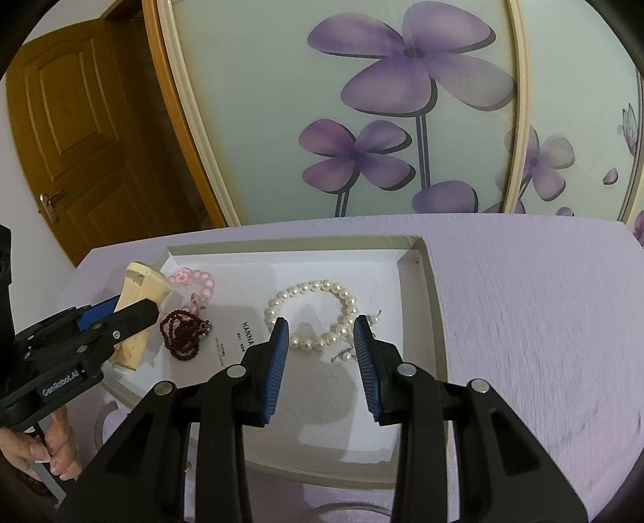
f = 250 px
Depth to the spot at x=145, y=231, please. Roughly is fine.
1318 millimetres

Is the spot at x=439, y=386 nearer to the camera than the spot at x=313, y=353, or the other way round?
The spot at x=439, y=386

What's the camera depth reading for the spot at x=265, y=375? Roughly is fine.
79 millimetres

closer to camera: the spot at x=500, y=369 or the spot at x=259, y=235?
The spot at x=500, y=369

